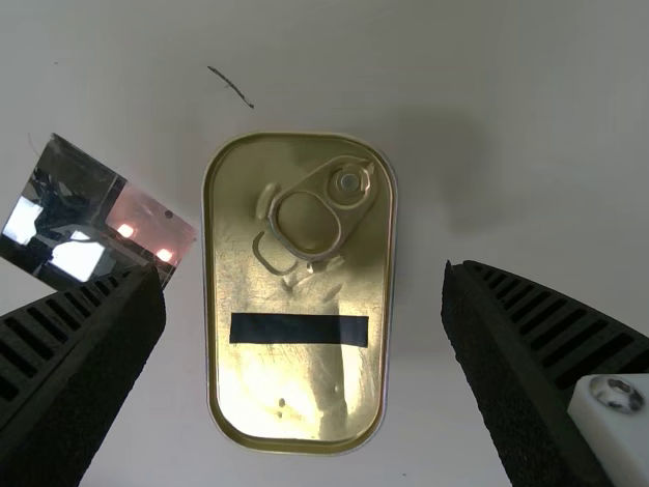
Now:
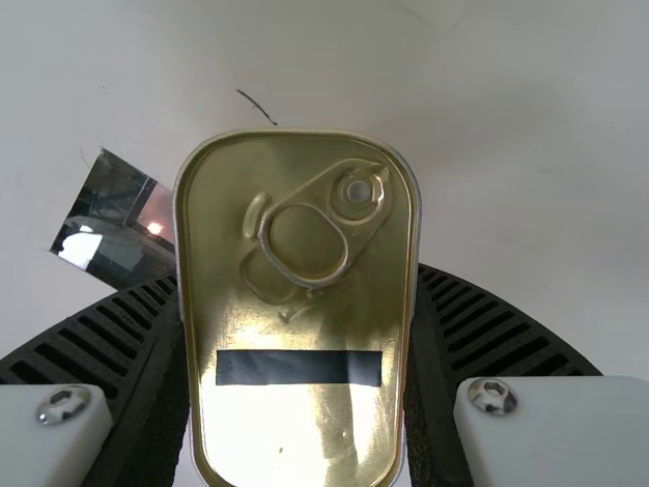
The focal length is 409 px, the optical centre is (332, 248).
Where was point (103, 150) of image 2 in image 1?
[53, 136]
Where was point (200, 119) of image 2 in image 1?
[165, 101]
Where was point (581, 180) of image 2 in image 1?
[610, 173]
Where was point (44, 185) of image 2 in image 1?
out of view
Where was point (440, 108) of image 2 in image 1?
[443, 87]
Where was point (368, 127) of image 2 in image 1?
[359, 110]
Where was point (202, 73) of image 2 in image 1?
[167, 47]
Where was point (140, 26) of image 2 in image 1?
out of view
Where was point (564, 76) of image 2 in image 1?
[590, 49]
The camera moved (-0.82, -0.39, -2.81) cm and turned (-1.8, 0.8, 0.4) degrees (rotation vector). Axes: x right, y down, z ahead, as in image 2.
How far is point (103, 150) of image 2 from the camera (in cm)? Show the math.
Same point in image 1: (53, 136)
Lens distortion: small
Without the rotation = (53, 136) rotated by (1.8, -0.8, -0.4) degrees = (41, 123)
Shift in x = 41 − 103 = -62 px
Pixels from centre = 41 − 332 = -291 px
Depth = (focal length × move right − pixels from centre × move ahead) ÷ shift = (409 × (-0.82) − (-291) × (-2.81)) ÷ (-62) = (-335.38 − 817.71) ÷ (-62) = -1153.09 ÷ (-62) = 18.6 cm
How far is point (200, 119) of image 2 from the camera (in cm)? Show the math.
Same point in image 1: (165, 101)
Lens distortion: small
Without the rotation = (165, 101) rotated by (1.8, -0.8, -0.4) degrees = (155, 87)
Shift in x = 155 − 200 = -45 px
Pixels from centre = 155 − 332 = -177 px
Depth = (focal length × move right − pixels from centre × move ahead) ÷ shift = (409 × (-0.82) − (-177) × (-2.81)) ÷ (-45) = (-335.38 − 497.37) ÷ (-45) = -832.75 ÷ (-45) = 18.5 cm
